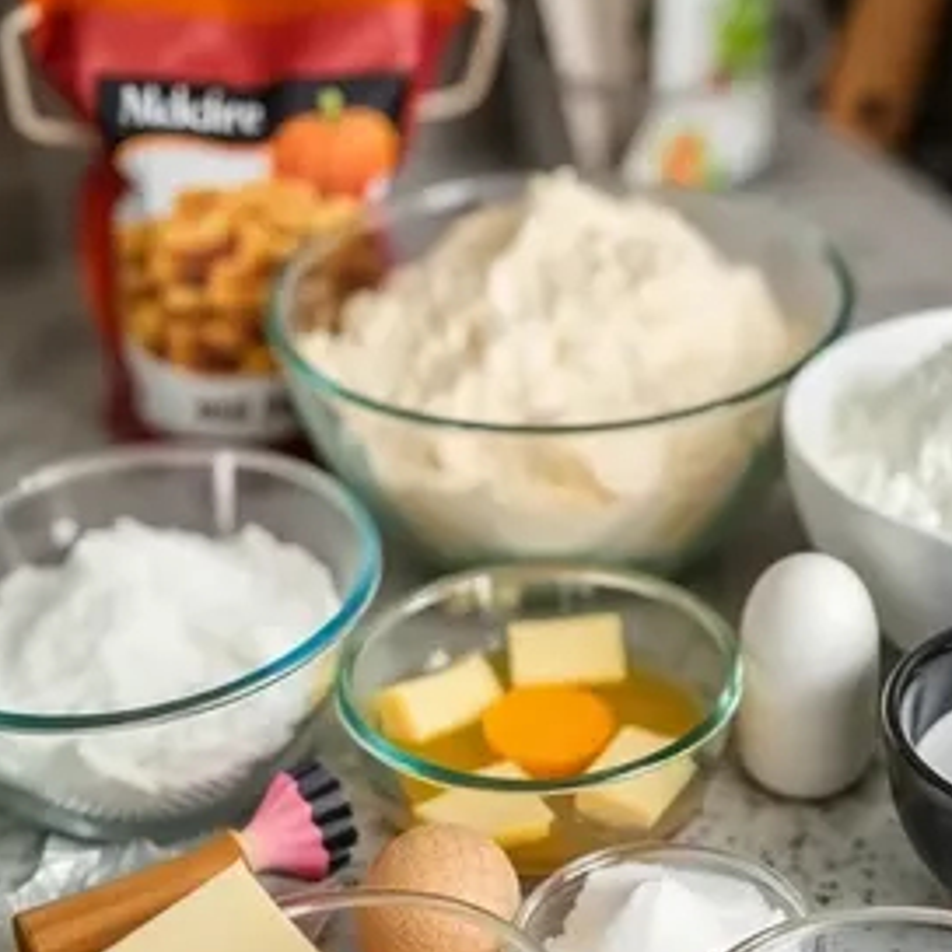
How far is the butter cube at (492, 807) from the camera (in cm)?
76.2
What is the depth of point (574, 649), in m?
0.85
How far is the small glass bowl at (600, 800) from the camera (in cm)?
86.1
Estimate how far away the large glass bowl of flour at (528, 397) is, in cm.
90.8
